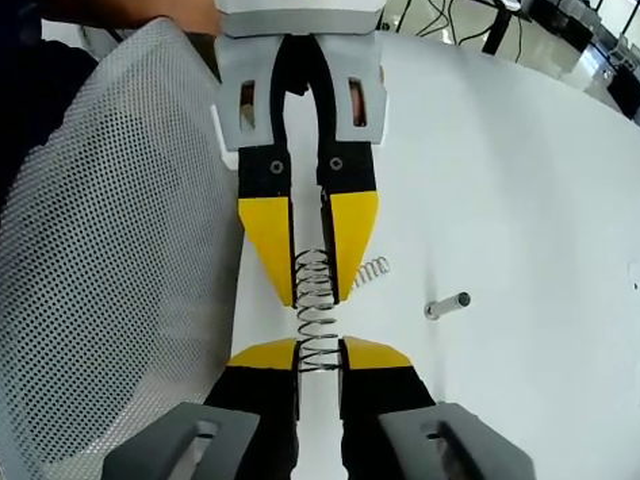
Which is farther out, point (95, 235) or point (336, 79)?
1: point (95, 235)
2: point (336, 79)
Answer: 1: point (95, 235)
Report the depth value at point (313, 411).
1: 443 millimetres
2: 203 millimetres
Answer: 2: 203 millimetres
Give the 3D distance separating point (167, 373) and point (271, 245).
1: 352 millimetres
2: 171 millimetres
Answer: 2: 171 millimetres
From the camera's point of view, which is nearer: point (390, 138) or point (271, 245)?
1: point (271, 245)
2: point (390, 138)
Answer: 1: point (271, 245)
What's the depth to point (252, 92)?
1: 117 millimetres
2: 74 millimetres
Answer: 1: 117 millimetres
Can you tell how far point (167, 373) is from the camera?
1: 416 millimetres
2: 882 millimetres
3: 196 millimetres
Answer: 3: 196 millimetres
